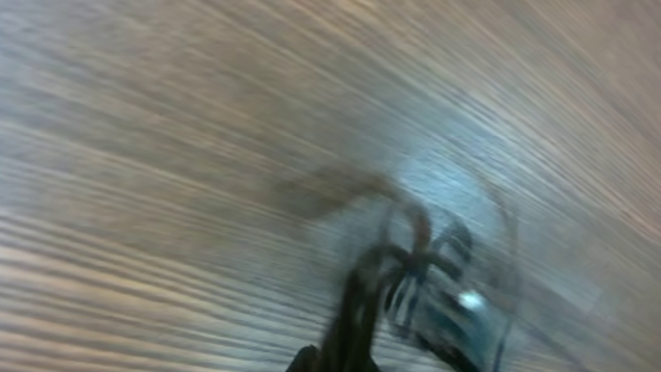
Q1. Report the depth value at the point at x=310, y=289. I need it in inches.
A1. about 9.4 inches

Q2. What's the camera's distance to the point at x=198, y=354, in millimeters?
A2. about 229 millimeters

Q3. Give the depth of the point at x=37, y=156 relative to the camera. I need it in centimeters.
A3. about 16.9 centimeters

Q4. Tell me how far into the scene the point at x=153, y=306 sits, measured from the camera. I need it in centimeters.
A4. about 21.0 centimeters

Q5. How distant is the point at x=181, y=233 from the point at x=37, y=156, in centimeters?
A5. about 6.2 centimeters

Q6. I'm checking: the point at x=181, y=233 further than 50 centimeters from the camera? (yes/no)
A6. no

